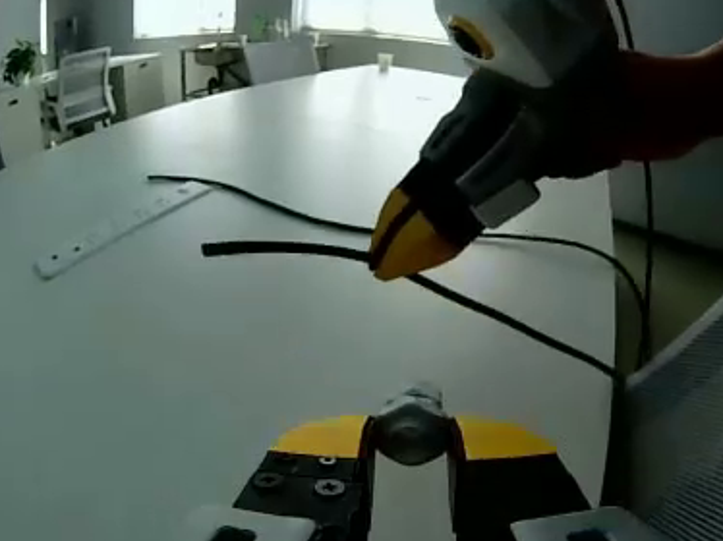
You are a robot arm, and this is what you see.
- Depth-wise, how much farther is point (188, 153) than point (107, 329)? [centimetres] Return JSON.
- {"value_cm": 39.5}
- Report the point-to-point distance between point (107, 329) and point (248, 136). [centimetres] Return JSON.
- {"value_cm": 59.6}
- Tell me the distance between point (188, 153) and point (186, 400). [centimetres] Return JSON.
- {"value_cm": 58.8}
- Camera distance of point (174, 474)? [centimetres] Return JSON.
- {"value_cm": 23.1}
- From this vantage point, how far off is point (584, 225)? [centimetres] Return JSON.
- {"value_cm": 54.9}
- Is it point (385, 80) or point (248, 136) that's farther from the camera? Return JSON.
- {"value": "point (385, 80)"}
